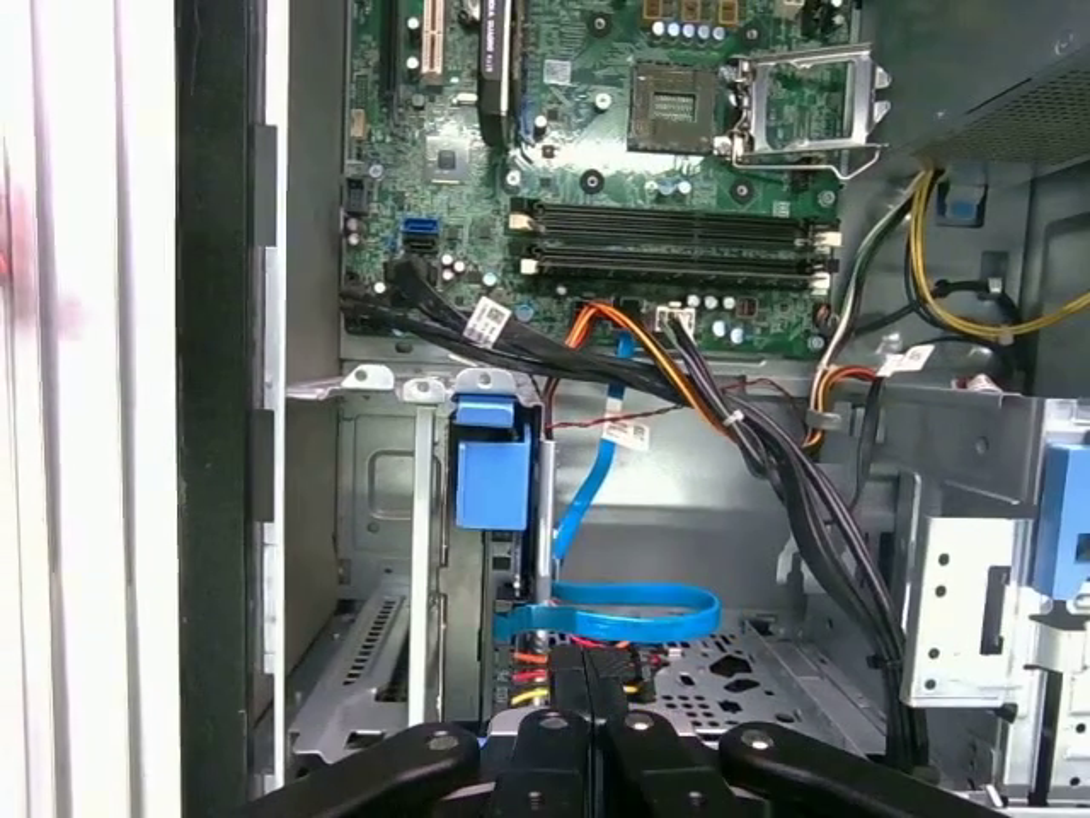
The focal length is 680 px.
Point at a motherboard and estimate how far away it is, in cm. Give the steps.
Position in the image: (532, 140)
Endpoints: (345, 159), (839, 179)
Span in pixels = √((839 - 345)² + (179 - 159)²) = 494 px
Actual span ≈ 24.5 cm
Distance from the camera = focal length · actual span / span in pixels = 680 · 24.5 / 494 = 33.7 cm
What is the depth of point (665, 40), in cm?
32.8
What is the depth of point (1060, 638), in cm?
20.6
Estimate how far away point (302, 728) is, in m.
0.223
